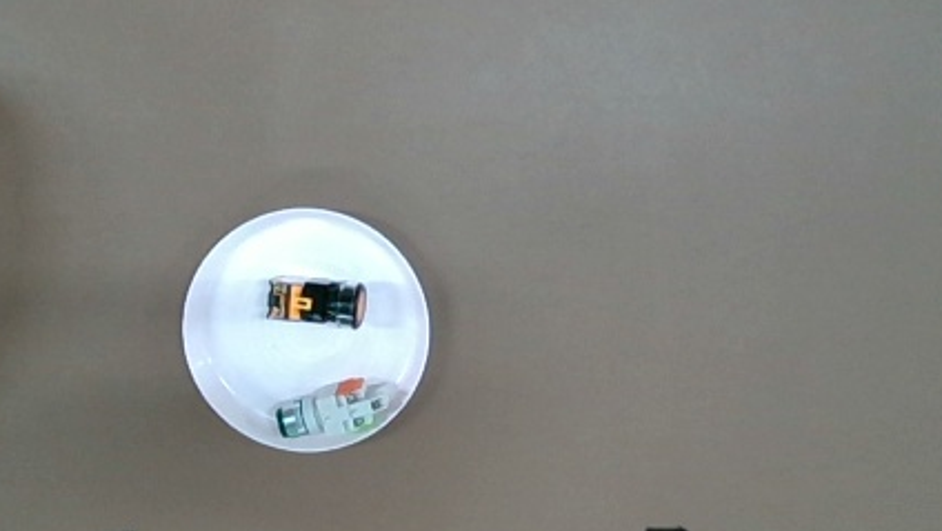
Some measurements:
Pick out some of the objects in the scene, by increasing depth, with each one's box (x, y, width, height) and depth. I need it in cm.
1. black orange battery: [267, 278, 100, 51], 62.1 cm
2. white plate: [182, 209, 247, 244], 65.7 cm

